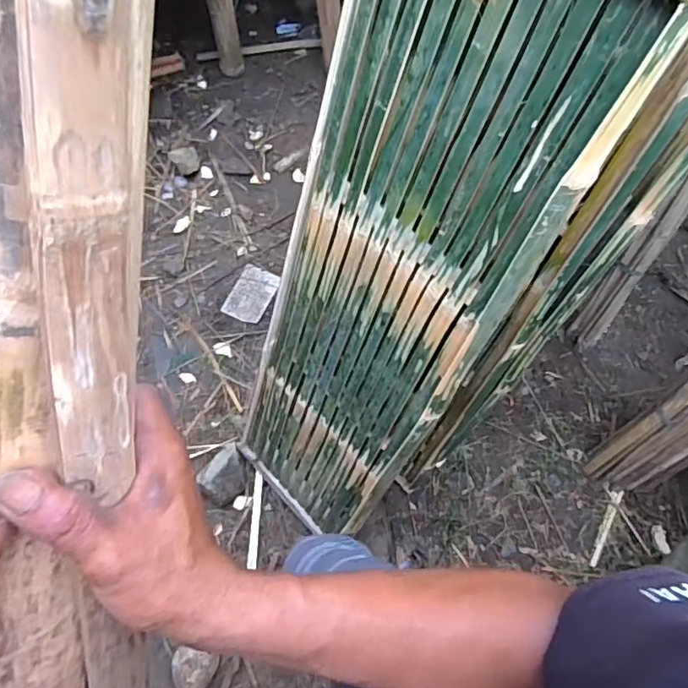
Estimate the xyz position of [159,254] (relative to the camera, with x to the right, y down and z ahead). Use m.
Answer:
(-0.596, -0.294, 1.752)

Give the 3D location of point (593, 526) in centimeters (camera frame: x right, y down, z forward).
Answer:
(64.3, 46.6, 136.1)

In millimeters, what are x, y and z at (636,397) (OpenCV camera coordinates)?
(856, 155, 1518)

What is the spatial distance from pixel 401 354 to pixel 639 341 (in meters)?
1.064

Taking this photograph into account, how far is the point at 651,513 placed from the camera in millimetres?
1402

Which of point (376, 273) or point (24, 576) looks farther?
point (376, 273)

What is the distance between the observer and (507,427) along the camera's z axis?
1.469 metres

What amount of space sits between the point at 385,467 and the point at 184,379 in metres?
0.755

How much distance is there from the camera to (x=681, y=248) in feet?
5.504

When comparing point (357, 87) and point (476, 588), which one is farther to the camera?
point (357, 87)

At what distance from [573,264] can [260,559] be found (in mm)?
1042

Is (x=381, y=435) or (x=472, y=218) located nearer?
(x=472, y=218)

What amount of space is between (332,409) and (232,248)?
0.845m

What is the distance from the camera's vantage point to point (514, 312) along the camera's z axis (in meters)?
0.925

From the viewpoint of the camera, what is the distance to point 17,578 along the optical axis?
259 millimetres

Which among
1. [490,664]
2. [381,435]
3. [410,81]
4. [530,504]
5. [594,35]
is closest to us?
[490,664]

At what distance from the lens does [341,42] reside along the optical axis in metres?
0.678

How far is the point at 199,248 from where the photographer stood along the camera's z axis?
175.8 centimetres

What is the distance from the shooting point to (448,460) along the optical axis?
4.692ft

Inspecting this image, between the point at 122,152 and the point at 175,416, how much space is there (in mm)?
1409

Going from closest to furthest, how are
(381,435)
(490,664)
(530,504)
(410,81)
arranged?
(490,664) < (410,81) < (381,435) < (530,504)

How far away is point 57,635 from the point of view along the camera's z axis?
28.5 centimetres

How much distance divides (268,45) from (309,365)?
5.870ft
